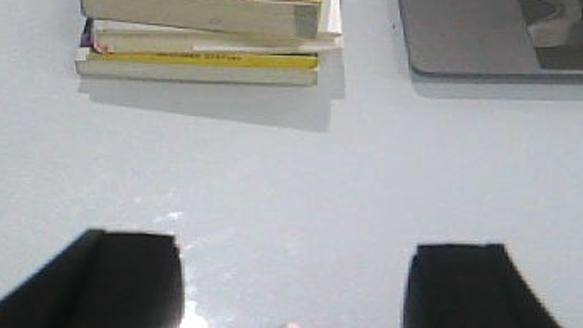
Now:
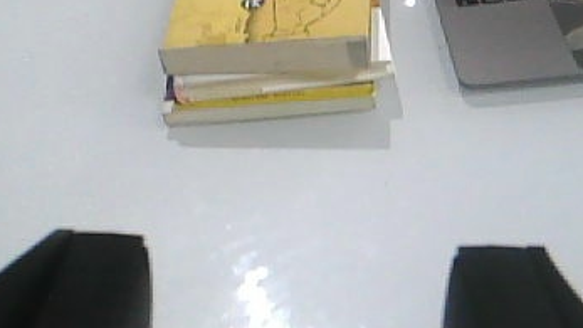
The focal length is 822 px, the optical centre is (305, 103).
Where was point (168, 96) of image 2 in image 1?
[84, 42]
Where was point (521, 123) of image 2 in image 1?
[472, 120]
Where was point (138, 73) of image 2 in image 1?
[54, 10]
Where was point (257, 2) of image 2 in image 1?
out of view
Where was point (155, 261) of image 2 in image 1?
[46, 230]
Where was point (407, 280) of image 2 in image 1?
[330, 282]
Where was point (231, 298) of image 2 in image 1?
hidden
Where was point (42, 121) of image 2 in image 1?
out of view
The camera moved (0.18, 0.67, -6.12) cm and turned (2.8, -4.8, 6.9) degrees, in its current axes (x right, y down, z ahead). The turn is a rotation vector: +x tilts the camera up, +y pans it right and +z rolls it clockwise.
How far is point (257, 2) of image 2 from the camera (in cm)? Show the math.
Match in image 1: out of view, so can't triangulate
Estimated depth: about 58.9 cm
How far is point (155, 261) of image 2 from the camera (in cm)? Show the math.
Match in image 1: (46, 230)
Lens distortion: small
Corrected for the turn = (46, 230) rotated by (-2.8, 4.8, -6.9) degrees = (137, 294)
Disparity in y = 294 - 261 = 33 px
Pixels from centre = 294 - 103 = 191 px
Depth = (focal length * move down - pixels from centre * move ahead) / disparity = (822 * 0.67 - 191 * (-6.12)) / 33 = (550.74 - (-1168.92)) / 33 = 1719.66 / 33 = 52.1 cm
